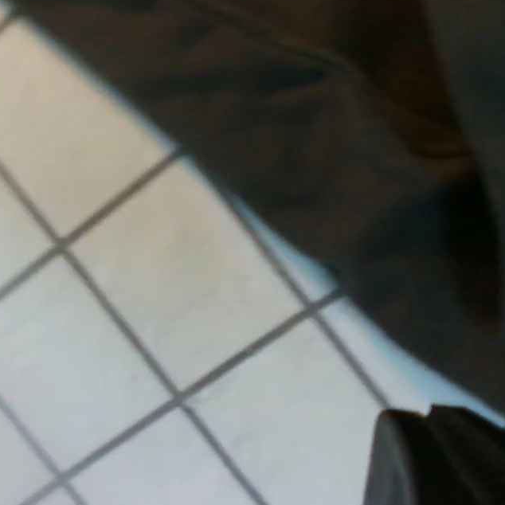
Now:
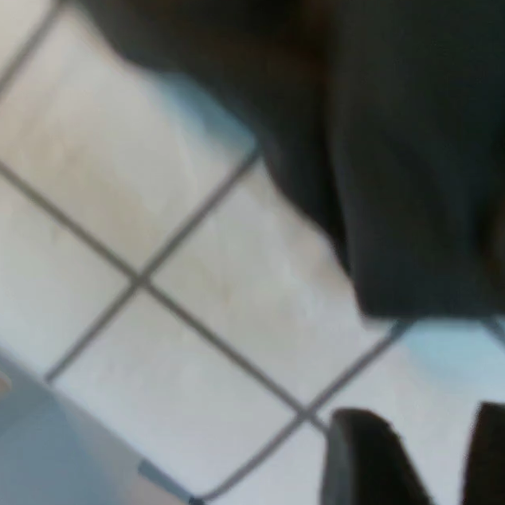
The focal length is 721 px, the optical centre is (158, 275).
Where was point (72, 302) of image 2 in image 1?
[2, 483]
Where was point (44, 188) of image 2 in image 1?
[1, 390]
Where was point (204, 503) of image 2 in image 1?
out of view
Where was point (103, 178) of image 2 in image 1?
[49, 394]
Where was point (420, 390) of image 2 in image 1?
out of view
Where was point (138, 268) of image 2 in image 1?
[61, 470]
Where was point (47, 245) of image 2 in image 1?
out of view
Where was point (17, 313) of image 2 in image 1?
out of view
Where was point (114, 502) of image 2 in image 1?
out of view
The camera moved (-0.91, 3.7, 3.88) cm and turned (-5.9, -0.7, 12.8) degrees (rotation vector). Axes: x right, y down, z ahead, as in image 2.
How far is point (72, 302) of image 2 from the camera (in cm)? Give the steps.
Match in image 1: (2, 483)
Lens distortion: small
With the camera's turn undone = (2, 483) rotated by (5.9, 0.7, -12.8) degrees = (55, 432)
Shift in y = 432 − 302 = 130 px
Pixels from centre = 432 − 275 = 157 px
Depth = (focal length × move down − pixels from centre × move ahead) / shift = (721 × 3.7 − 157 × 3.88) / 130 = (2667.7 − 609.16) / 130 = 2058.54 / 130 = 15.8 cm
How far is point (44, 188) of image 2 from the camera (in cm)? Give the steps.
Match in image 1: (1, 390)
Lens distortion: small
With the camera's turn undone = (1, 390) rotated by (5.9, 0.7, -12.8) degrees = (33, 346)
Shift in y = 346 − 188 = 158 px
Pixels from centre = 346 − 275 = 71 px
Depth = (focal length × move down − pixels from centre × move ahead) / shift = (721 × 3.7 − 71 × 3.88) / 158 = (2667.7 − 275.48) / 158 = 2392.22 / 158 = 15.1 cm
